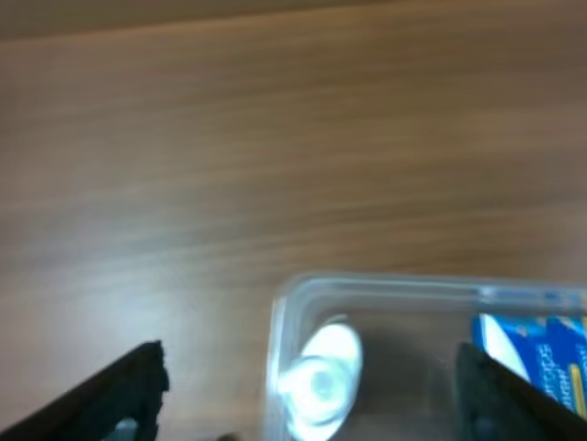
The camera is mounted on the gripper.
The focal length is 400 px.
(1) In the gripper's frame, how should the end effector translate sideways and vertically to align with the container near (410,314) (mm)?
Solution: To center the container near (410,314) on the tool axis, the gripper moves 77 millimeters right and 128 millimeters down.
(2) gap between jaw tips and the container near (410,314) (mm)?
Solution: The fingertips are 230 millimeters from the container near (410,314).
